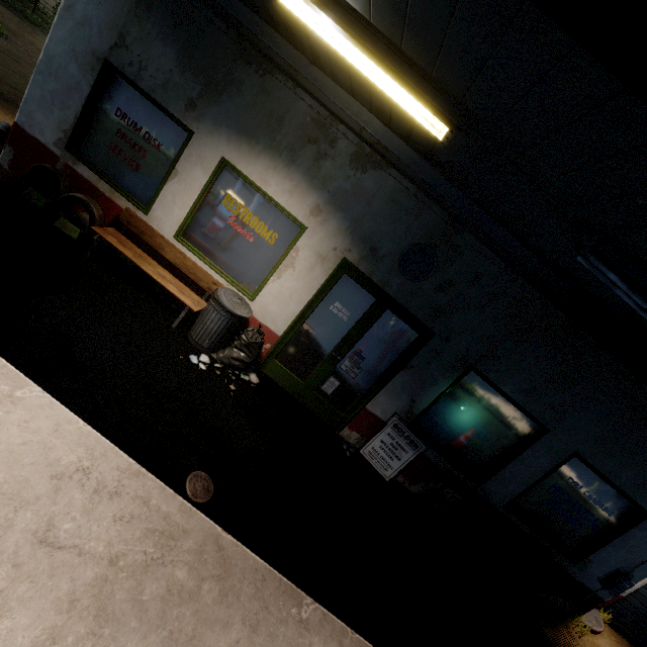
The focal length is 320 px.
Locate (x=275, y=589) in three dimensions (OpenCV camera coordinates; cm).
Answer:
(-42, 235, 286)

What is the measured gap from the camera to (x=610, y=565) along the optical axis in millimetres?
5805

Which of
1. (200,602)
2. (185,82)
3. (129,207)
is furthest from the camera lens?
(129,207)

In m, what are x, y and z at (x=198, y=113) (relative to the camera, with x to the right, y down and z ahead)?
(-1.93, -3.25, 5.01)

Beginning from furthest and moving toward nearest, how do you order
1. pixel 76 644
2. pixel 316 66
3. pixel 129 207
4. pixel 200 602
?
pixel 129 207
pixel 316 66
pixel 200 602
pixel 76 644

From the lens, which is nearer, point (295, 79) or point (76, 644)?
point (76, 644)

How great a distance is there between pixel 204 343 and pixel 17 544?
10.9ft

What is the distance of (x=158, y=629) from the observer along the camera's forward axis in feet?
7.07

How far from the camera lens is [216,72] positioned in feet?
15.9

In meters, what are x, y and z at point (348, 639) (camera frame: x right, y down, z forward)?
(0.22, 2.87, 2.94)

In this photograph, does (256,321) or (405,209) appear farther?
(256,321)

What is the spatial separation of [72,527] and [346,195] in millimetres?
4835

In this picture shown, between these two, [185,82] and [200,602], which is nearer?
[200,602]

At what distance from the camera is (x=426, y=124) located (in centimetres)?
301

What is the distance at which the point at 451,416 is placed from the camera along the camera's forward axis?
5.63 m

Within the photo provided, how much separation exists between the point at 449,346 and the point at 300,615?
3.99m

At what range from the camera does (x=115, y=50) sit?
4.96 m

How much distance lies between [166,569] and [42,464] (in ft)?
4.03

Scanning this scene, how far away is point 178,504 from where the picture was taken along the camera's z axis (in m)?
2.88

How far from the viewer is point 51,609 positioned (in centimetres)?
192

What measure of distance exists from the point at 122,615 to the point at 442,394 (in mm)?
4784

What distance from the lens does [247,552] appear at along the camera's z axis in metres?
2.95

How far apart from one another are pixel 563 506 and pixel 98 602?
692cm
